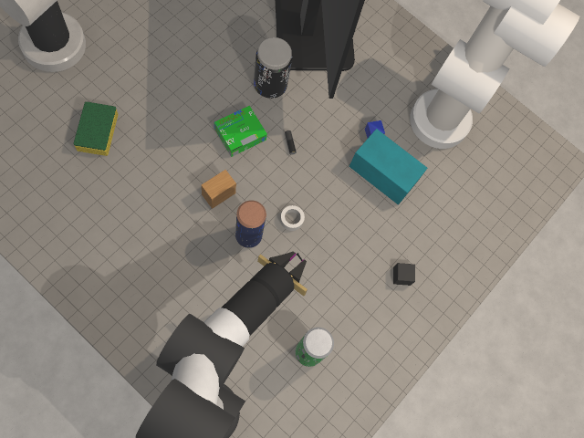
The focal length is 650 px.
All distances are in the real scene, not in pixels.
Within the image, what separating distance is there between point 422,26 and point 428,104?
0.23 meters

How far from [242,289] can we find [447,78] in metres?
0.56

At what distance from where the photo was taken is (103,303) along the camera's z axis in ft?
4.00

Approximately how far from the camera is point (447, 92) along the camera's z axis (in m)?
1.24

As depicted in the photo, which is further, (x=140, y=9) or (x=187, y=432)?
(x=140, y=9)

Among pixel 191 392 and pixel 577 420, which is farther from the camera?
pixel 577 420

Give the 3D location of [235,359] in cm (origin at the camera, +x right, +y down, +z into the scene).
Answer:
(-7.8, 19.6, 90.9)

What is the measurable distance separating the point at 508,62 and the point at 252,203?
1.84m

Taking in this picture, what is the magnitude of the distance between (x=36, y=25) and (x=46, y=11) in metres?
0.04

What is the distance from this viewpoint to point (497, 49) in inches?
45.45

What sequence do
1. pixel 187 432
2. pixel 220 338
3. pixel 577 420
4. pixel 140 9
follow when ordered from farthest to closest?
pixel 577 420 → pixel 140 9 → pixel 220 338 → pixel 187 432

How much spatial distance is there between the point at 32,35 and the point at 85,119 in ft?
0.64

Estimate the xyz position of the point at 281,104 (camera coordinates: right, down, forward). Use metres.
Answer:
(-0.023, -0.245, 1.391)

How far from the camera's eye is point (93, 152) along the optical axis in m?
1.30

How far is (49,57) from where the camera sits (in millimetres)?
1333

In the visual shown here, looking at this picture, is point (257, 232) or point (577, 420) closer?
point (257, 232)

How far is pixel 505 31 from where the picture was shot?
111.9 cm

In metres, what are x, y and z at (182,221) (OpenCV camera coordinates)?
(-0.217, 0.005, 1.285)

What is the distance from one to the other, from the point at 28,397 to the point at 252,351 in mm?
1154

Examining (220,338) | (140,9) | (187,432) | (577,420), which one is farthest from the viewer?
(577,420)

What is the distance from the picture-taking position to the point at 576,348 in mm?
2269

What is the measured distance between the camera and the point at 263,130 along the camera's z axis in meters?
1.33

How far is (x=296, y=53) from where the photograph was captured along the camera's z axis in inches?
56.07
